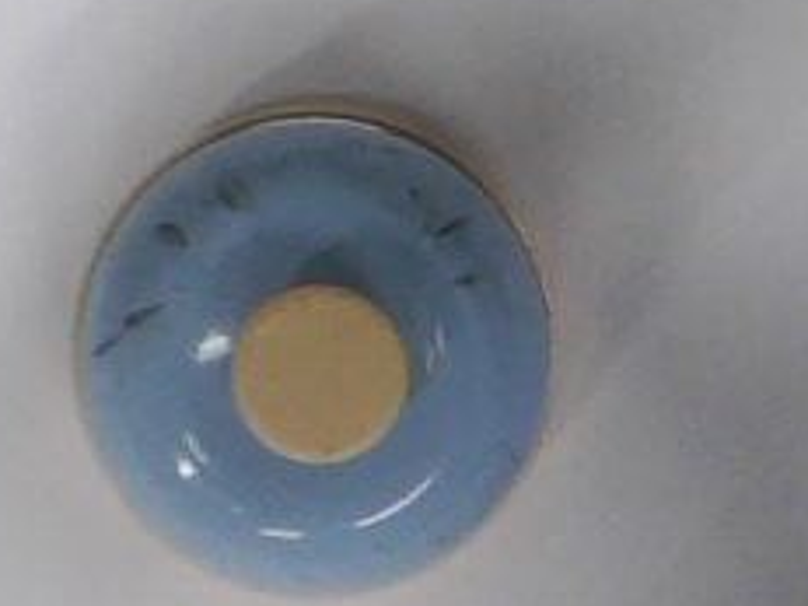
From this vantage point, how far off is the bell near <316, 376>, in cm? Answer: 19.1 centimeters.
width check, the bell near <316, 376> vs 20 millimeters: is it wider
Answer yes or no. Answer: Yes.
